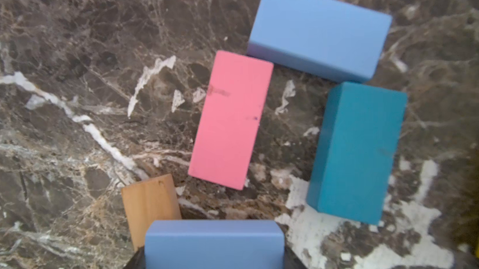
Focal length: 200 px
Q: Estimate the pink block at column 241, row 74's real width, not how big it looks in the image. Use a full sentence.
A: To fit around the pink block at column 241, row 74, the fingers should spread 1.1 inches.
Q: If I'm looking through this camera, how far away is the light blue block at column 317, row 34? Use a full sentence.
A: The camera sees the light blue block at column 317, row 34 at a depth of 3.6 inches.
